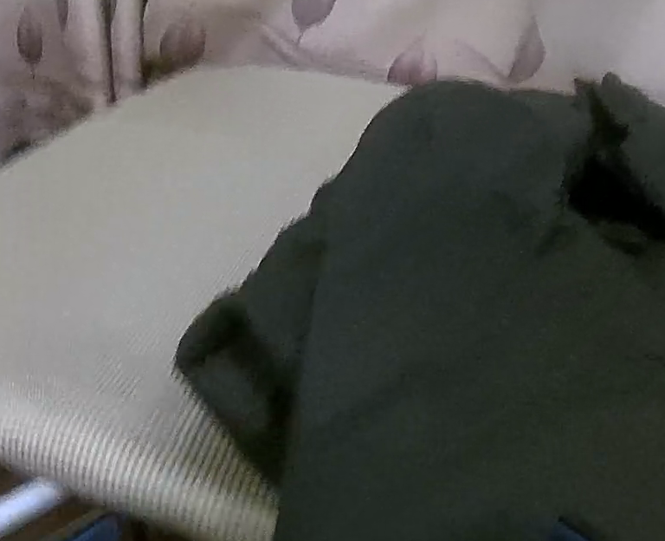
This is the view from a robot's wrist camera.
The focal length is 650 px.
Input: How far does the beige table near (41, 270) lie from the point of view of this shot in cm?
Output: Maybe 34.3 centimeters.
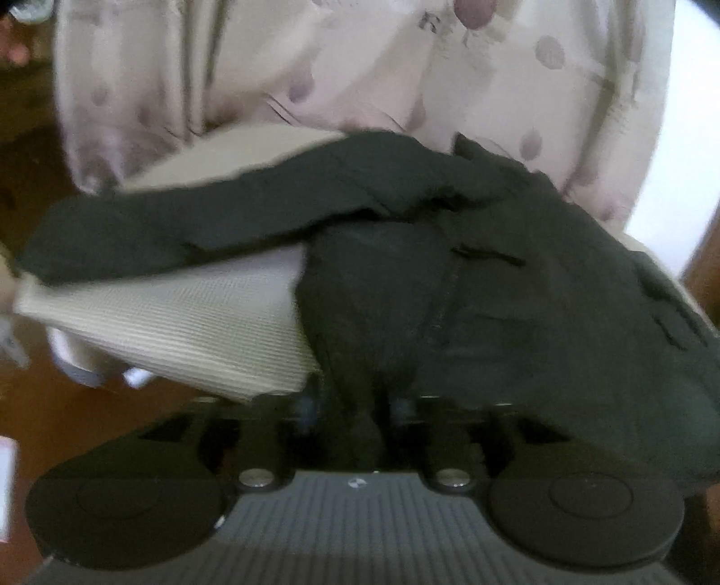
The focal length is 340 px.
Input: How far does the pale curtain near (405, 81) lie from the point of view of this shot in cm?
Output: Maybe 58.5 centimeters.
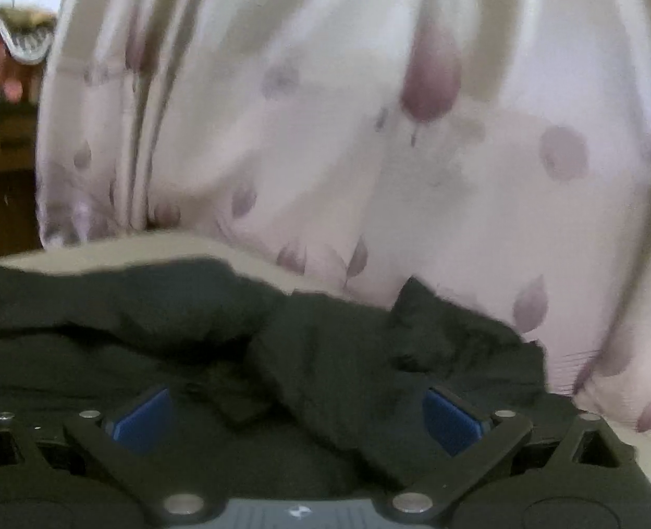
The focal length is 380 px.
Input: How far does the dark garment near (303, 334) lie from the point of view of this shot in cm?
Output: Maybe 31.4 centimeters.
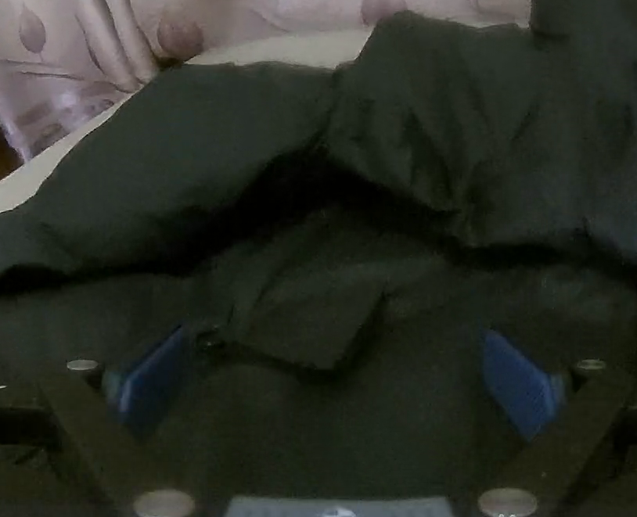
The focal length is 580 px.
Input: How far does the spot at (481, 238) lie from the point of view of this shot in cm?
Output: Maybe 23.8 centimeters.
